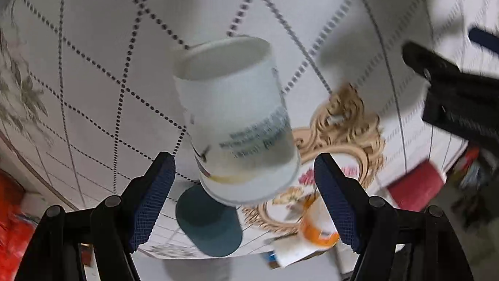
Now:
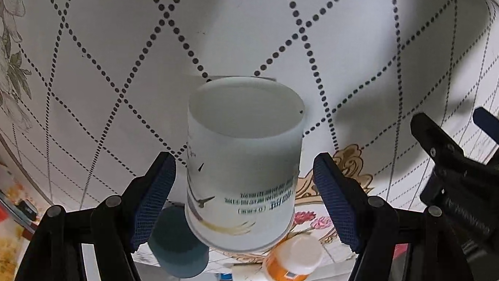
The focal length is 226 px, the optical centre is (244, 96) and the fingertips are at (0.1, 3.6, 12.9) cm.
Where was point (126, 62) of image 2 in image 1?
[119, 55]
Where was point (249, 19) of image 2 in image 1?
out of view
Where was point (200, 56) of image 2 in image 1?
[177, 32]
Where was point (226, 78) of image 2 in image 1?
[204, 44]
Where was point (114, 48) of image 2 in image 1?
[106, 46]
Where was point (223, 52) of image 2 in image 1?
[195, 22]
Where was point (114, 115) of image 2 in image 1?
[121, 105]
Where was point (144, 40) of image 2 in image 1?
[129, 32]
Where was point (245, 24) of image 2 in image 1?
out of view
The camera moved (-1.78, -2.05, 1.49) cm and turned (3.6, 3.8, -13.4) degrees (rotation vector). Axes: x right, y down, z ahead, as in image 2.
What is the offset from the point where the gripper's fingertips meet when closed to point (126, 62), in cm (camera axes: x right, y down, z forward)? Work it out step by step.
In image 1: (119, 55)
Lens distortion: too large to triangulate
Estimated depth ≈ 11.8 cm
Right of the camera ≈ -6.9 cm
Down from the camera ≈ -2.0 cm
From the fingertips = (right, down, depth) − fingertips = (-6.9, -2.0, 11.8) − (0.1, 3.6, 12.9) = (-7.0, -5.6, -1.1) cm
Between the fingers? no
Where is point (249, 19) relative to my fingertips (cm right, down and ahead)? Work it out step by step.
In image 1: out of view, so can't triangulate
Estimated depth ≈ 11.2 cm
Right of the camera ≈ 0.3 cm
Down from the camera ≈ -4.0 cm
From the fingertips = (right, down, depth) − fingertips = (0.3, -4.0, 11.2) − (0.1, 3.6, 12.9) = (0.2, -7.6, -1.7) cm
Between the fingers? no
